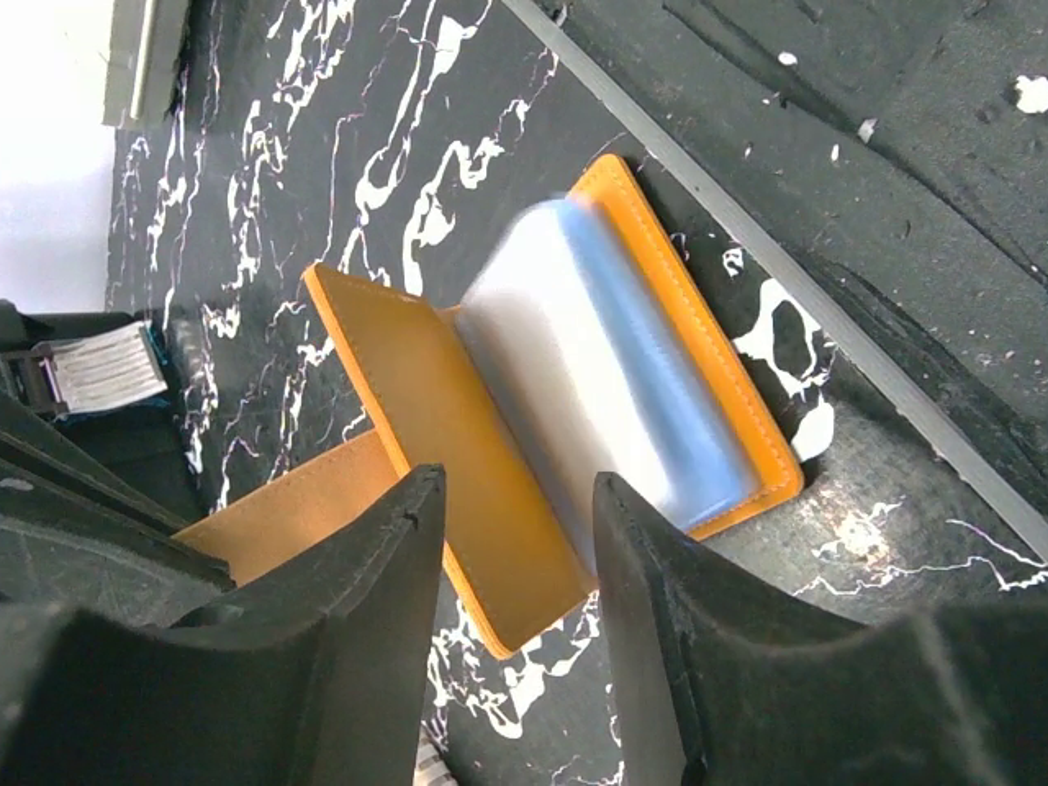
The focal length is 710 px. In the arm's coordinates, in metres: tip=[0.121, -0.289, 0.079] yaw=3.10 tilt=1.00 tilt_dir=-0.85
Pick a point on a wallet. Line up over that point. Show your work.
Wallet: pixel (511, 564)
Where the gripper would land: (635, 446)
Error right in the image: about -0.010 m
Error up in the image: about -0.025 m
Image right, in the arm's axes = (cos(yaw), sin(yaw)) = (cos(3.10), sin(3.10)) = (-0.999, 0.042)
Image up, in the arm's axes = (-sin(yaw), cos(yaw)) = (-0.042, -0.999)
Move = error right * image right + error up * image up = -0.010 * (-0.999, 0.042) + (-0.025) * (-0.042, -0.999) = (0.011, 0.025) m
Goal = tip + move = (0.121, -0.289) + (0.011, 0.025) = (0.132, -0.264) m
Distance to move = sqrt(0.011^2 + 0.025^2) = 0.027 m
Already lined up (within 0.02 m)? 0.027 >= 0.02, so no
